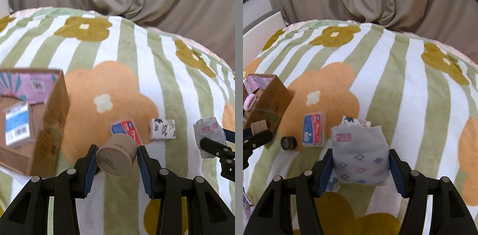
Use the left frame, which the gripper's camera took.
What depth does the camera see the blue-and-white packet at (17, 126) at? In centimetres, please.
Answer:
The camera is 19.6 centimetres from the blue-and-white packet at (17, 126).
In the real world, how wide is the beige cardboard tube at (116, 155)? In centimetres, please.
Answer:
Roughly 3.2 centimetres.
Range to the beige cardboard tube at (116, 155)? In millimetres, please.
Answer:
Around 102 millimetres.
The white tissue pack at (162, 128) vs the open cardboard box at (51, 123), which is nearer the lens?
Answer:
The open cardboard box, it seems.
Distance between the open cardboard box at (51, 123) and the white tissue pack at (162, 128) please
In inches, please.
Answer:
It comes to 9.3 inches.
